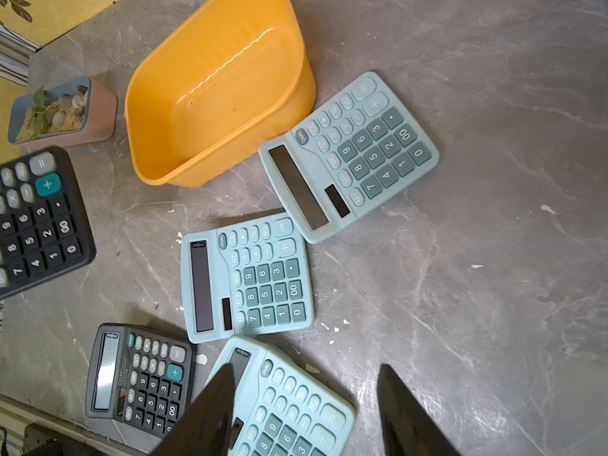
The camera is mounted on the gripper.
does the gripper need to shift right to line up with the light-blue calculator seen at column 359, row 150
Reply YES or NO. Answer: YES
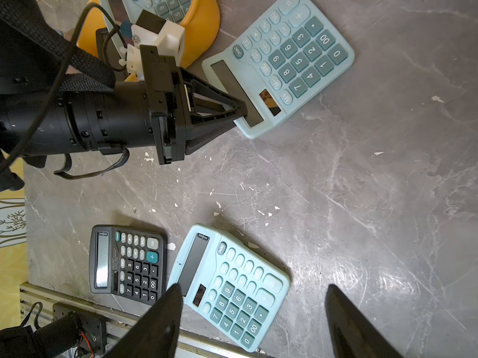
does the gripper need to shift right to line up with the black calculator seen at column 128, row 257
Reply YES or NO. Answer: NO
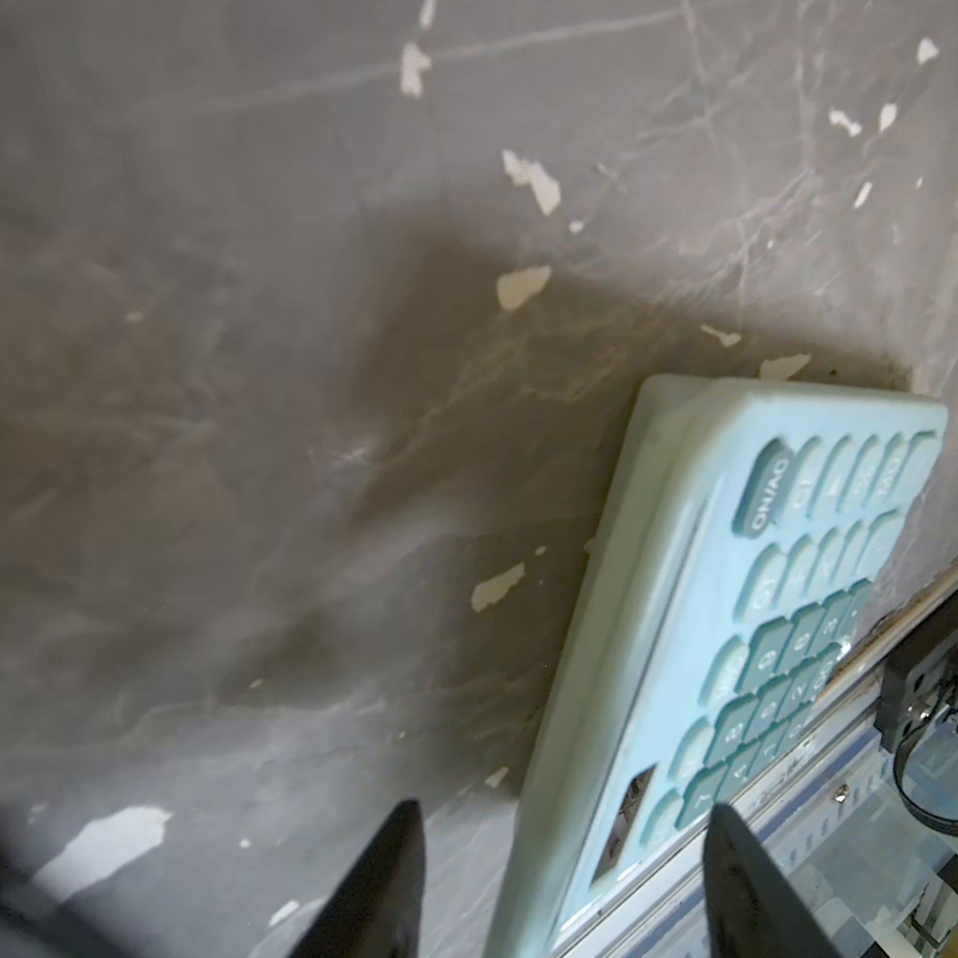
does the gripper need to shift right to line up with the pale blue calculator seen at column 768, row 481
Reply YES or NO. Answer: YES
